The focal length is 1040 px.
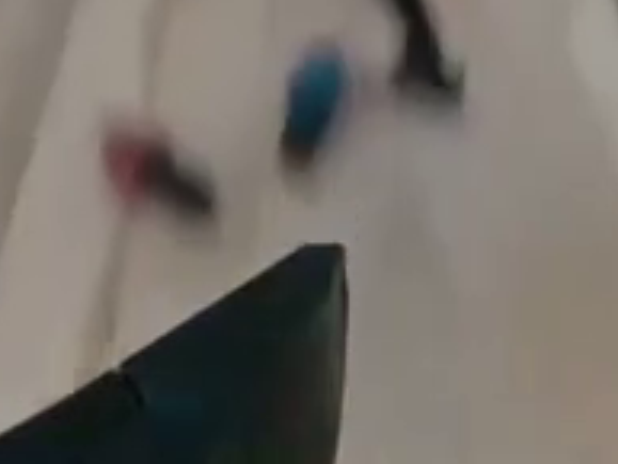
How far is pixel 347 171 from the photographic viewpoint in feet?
1.344

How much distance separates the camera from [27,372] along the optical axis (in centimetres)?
36.0

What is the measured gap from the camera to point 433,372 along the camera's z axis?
13.22 inches

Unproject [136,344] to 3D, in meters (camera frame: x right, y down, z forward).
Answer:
(-0.055, 0.036, 0.362)

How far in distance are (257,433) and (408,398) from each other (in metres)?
0.256

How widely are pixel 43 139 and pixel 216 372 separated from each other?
1.261 feet

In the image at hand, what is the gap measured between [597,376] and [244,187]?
0.511 feet

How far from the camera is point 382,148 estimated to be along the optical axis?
416 millimetres

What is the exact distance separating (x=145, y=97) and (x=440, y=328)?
0.601 ft

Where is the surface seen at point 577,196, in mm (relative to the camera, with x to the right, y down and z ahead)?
(101, -13, 383)

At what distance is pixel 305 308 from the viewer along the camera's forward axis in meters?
0.090

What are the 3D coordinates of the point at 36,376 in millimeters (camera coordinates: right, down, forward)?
(-86, 45, 358)

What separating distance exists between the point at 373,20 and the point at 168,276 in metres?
0.170

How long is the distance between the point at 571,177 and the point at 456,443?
0.408 ft

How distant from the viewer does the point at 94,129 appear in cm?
44.7

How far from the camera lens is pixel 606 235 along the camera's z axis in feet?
1.202

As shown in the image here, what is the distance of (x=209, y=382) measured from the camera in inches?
3.02

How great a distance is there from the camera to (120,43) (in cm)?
49.1
